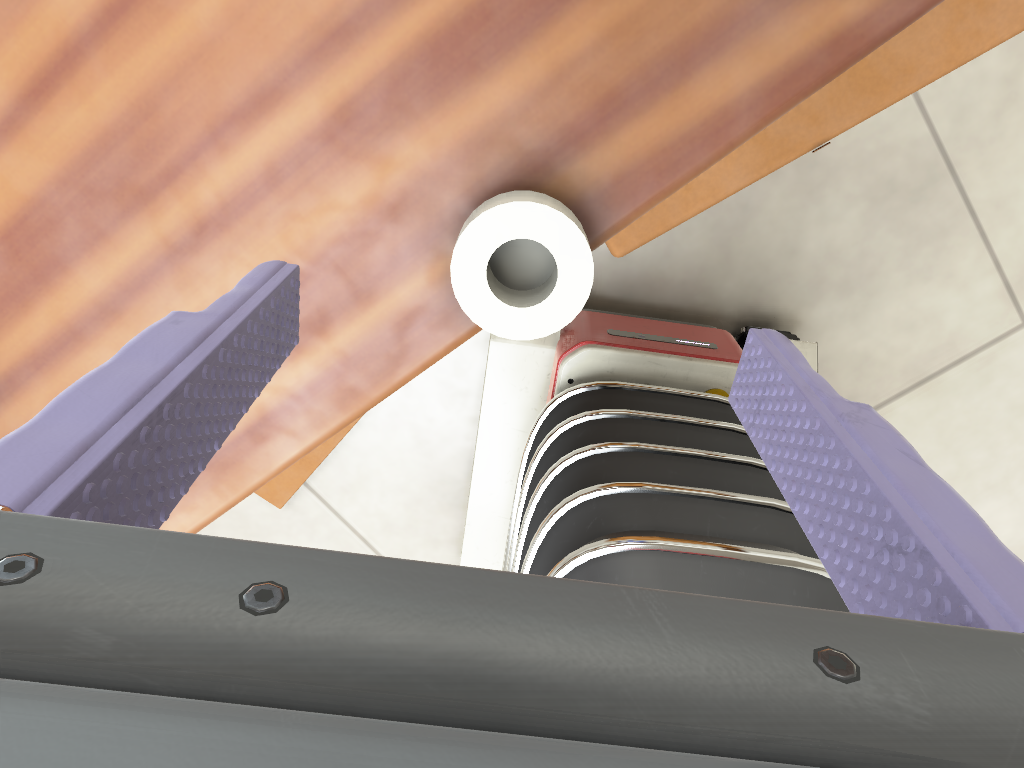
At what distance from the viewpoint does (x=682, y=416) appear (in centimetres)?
90.1

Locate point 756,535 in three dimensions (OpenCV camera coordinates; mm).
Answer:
(252, 156, 736)

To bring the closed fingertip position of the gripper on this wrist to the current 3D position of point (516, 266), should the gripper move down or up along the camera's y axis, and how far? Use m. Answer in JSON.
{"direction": "up", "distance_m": 0.045}

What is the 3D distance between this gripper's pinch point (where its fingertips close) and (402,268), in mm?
173

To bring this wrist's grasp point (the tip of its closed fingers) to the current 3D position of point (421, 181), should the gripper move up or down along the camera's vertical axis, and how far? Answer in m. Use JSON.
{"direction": "up", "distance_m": 0.084}

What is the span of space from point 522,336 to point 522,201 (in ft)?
0.21

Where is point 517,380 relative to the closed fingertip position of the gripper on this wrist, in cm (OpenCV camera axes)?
(0.5, 0.9, 87.6)

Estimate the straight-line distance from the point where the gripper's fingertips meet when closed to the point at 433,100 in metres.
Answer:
0.17

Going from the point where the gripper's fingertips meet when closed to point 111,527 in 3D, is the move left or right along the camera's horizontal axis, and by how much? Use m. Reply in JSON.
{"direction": "left", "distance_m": 0.046}

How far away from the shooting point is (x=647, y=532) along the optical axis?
71.9 cm

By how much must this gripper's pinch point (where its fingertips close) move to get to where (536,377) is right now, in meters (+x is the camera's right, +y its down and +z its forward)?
(0.034, 0.005, 0.873)

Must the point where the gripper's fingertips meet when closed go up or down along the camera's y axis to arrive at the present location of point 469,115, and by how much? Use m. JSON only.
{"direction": "up", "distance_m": 0.110}

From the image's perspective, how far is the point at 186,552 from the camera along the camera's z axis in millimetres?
75

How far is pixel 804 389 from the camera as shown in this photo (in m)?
0.17

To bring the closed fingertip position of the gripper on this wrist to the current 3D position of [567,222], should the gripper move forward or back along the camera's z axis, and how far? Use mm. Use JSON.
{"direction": "forward", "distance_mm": 119}

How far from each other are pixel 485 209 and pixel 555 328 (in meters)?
0.07

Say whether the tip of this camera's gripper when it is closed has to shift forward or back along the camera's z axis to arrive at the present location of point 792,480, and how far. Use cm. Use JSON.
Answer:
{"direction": "back", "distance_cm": 4.3}

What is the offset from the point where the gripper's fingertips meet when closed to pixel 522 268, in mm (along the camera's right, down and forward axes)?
(2, -44, 155)

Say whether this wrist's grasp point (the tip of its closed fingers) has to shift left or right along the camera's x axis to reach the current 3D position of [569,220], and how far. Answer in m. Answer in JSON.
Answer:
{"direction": "right", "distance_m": 0.023}

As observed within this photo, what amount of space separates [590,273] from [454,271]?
64mm
